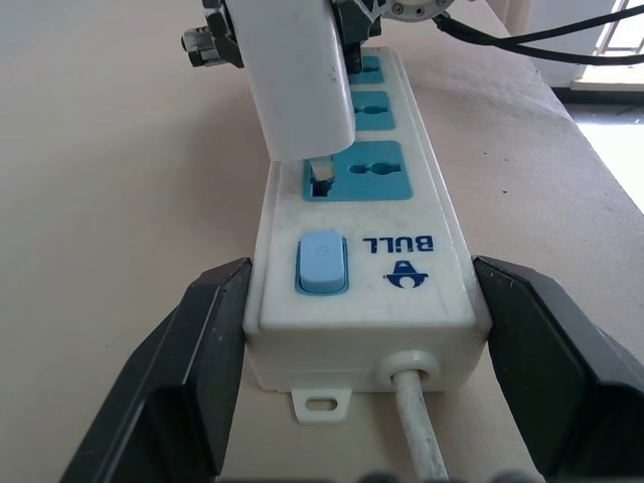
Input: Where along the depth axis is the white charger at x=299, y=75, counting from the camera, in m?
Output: 0.094 metres
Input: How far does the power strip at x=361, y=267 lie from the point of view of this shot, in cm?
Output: 10.0 centimetres
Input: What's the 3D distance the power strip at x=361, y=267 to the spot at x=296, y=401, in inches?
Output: 1.6 inches
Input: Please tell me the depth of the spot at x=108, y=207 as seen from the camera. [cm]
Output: 16.4 centimetres
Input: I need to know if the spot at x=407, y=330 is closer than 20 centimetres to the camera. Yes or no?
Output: Yes
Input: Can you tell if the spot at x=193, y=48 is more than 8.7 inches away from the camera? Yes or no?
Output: No
